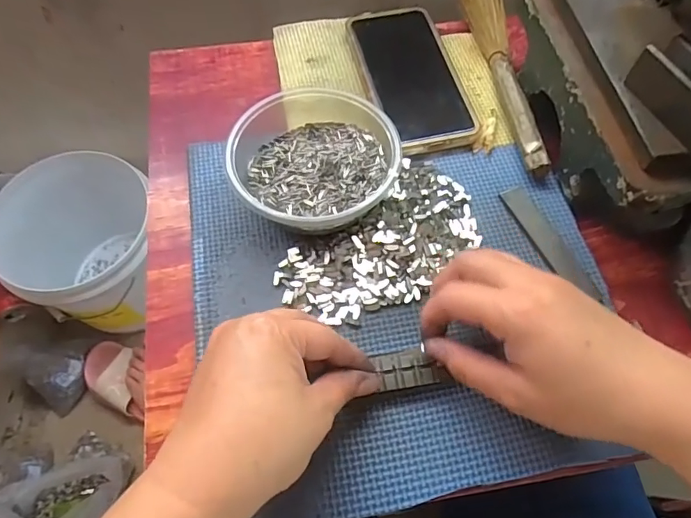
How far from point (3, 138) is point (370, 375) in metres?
0.86

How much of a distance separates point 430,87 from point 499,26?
0.348ft

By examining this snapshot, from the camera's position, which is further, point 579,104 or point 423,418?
point 579,104

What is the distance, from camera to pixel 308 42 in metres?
0.45

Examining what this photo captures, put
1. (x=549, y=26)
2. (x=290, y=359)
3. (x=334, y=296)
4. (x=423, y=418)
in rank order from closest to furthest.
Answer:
(x=290, y=359)
(x=423, y=418)
(x=334, y=296)
(x=549, y=26)

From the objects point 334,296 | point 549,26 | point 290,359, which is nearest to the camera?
point 290,359

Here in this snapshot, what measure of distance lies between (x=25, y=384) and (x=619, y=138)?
1.03m

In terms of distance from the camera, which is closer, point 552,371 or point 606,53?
point 552,371

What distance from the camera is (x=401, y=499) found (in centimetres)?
27.3

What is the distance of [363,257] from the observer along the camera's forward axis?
332 millimetres

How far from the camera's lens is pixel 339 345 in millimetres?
261

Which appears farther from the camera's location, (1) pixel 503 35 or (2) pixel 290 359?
(1) pixel 503 35

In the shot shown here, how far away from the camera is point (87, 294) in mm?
886

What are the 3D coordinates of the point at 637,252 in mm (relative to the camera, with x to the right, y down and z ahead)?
(217, -5, 366)

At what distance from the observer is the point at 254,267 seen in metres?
0.34

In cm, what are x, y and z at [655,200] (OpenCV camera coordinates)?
(18.5, -3.5, 29.5)

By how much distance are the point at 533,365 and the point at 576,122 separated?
0.634 ft

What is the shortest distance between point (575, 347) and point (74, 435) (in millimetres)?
982

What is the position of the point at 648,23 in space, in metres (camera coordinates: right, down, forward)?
(0.212, -0.165, 0.343)

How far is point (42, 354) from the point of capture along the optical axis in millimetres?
924

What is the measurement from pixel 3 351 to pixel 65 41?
1.792 feet

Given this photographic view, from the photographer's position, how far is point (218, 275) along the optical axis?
335mm

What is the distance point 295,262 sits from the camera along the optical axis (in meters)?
0.34
